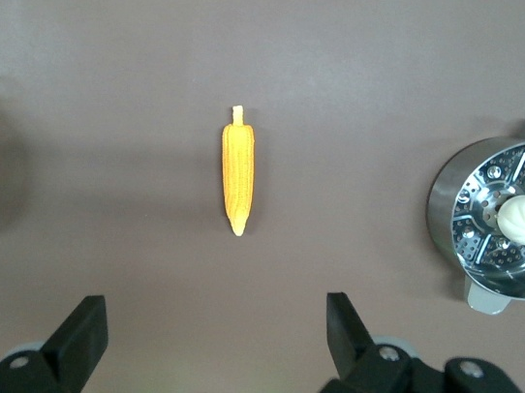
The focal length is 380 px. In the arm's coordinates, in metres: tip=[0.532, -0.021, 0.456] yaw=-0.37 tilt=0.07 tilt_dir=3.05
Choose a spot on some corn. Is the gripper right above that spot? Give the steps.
Corn: at (237, 169)
Going straight down, the gripper lands at: (250, 163)
Gap right in the image ~ -0.019 m
Gap up in the image ~ -0.009 m
Image right, in the arm's axes = (cos(yaw), sin(yaw)) = (cos(-0.37), sin(-0.37)) = (0.932, -0.362)
Image up, in the arm's axes = (-sin(yaw), cos(yaw)) = (0.362, 0.932)
Move = gap right * image right + gap up * image up = -0.019 * (0.932, -0.362) + (-0.009) * (0.362, 0.932) = (-0.021, -0.002) m
Goal = tip + move = (0.532, -0.021) + (-0.021, -0.002) = (0.511, -0.023) m
Distance to move = sqrt((-0.021)**2 + (-0.002)**2) = 0.021 m
Lined up (within 0.02 m)? 0.021 >= 0.02, so no
